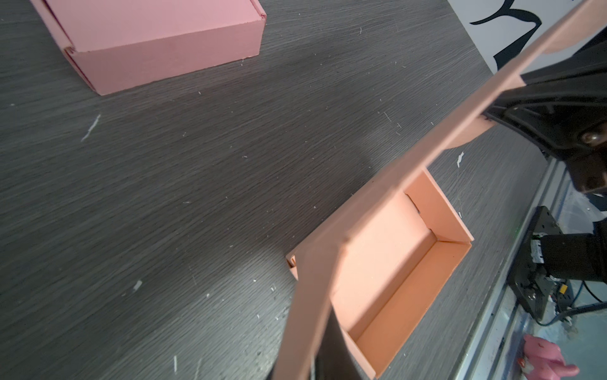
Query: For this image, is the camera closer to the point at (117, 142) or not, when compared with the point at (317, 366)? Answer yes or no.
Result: No
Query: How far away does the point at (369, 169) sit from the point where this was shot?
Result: 26.2 cm
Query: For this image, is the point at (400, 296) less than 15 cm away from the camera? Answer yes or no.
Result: No
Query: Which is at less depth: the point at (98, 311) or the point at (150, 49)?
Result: The point at (98, 311)
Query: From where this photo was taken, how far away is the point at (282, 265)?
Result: 19.3 cm
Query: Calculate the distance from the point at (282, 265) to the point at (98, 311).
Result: 12.6 cm
